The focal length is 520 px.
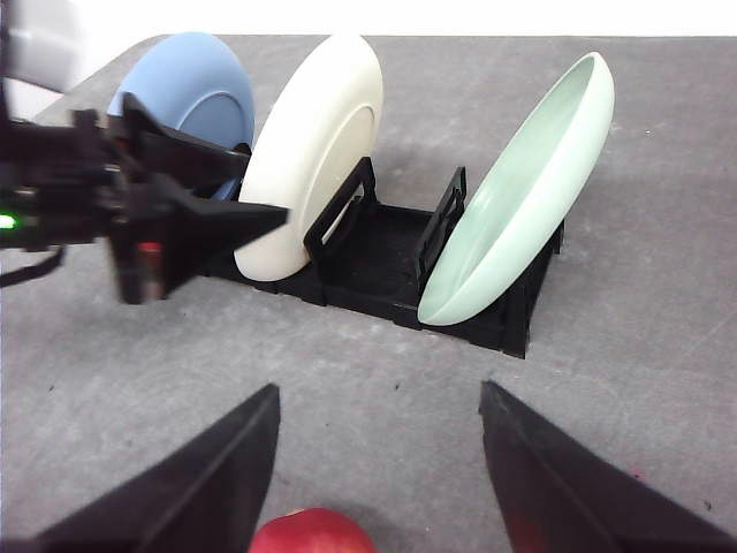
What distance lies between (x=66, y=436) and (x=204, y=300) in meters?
0.15

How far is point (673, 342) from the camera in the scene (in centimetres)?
35.2

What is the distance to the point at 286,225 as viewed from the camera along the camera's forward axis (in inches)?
13.69

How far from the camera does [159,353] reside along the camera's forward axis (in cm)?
43.7

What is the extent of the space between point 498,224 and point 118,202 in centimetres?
24.5

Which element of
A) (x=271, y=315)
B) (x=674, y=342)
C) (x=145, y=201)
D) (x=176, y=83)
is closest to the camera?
(x=145, y=201)

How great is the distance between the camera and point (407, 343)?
394mm

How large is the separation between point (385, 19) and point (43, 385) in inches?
25.12

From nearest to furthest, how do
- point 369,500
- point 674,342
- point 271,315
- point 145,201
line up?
point 145,201 → point 369,500 → point 674,342 → point 271,315

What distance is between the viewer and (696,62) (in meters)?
0.56

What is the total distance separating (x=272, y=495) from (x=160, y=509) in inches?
11.31

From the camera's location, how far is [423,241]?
363 mm

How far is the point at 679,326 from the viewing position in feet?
1.17

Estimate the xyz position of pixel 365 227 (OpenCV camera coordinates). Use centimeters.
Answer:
(-1.2, -4.4, 48.0)

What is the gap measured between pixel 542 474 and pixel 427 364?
0.966 feet

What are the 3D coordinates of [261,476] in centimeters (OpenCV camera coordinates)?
(-2.4, 4.2, 10.8)

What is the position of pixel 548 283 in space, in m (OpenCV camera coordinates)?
(0.132, 0.007, 0.405)

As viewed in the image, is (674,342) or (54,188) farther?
(674,342)

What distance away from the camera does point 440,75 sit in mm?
655

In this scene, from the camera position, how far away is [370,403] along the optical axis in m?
0.37

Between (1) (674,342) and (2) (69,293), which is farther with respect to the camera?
(2) (69,293)

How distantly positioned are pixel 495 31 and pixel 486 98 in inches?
6.61

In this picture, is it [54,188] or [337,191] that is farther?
[337,191]
